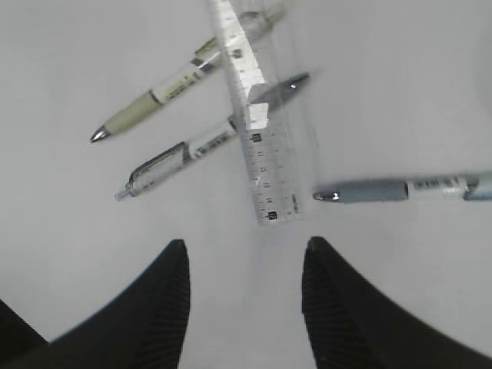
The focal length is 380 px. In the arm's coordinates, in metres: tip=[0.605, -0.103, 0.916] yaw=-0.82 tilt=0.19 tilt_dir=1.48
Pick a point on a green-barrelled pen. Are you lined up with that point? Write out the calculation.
Green-barrelled pen: at (165, 92)
Where the gripper would land: (265, 155)
Offset right in the picture ≈ -0.062 m
Offset up in the picture ≈ 0.039 m
Picture right, in the arm's axes = (cos(yaw), sin(yaw)) = (cos(-0.82), sin(-0.82)) = (0.682, -0.731)
Picture up, in the arm's axes = (-sin(yaw), cos(yaw)) = (0.731, 0.682)
Move = offset right × picture right + offset up × picture up = -0.062 × (0.682, -0.731) + 0.039 × (0.731, 0.682) = (-0.014, 0.072) m
Target = tip + move = (0.605, -0.103) + (-0.014, 0.072) = (0.591, -0.031) m
Distance to move = √((-0.014)² + 0.072²) = 0.073 m
Lined up (within 0.02 m)? 0.073 ≥ 0.02, so no
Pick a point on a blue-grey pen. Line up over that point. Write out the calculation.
Blue-grey pen: at (400, 188)
Where the gripper would land: (265, 155)
Offset right in the picture ≈ 0.082 m
Offset up in the picture ≈ -0.016 m
Picture right, in the arm's axes = (cos(yaw), sin(yaw)) = (cos(-0.82), sin(-0.82)) = (0.682, -0.731)
Picture up, in the arm's axes = (-sin(yaw), cos(yaw)) = (0.731, 0.682)
Move = offset right × picture right + offset up × picture up = 0.082 × (0.682, -0.731) + (-0.016) × (0.731, 0.682) = (0.044, -0.071) m
Target = tip + move = (0.605, -0.103) + (0.044, -0.071) = (0.649, -0.174) m
Distance to move = √(0.044² + (-0.071)²) = 0.084 m
Lined up before the move (within 0.02 m)? 0.084 ≥ 0.02, so no
